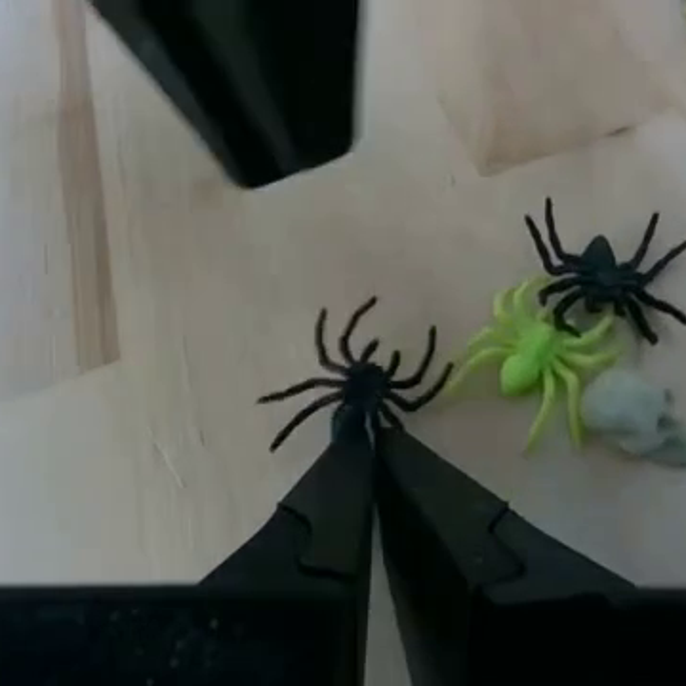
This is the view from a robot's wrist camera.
**For 'the gripper does not have the black spider at (605, 282) on its ___ side' to be inaccurate in the camera view, which word goes in the blank, right or left?**
right

**Suppose the green spider at (545, 353) moved straight down the image without any sideways drift. Would it end up in the right half of the frame?**
yes

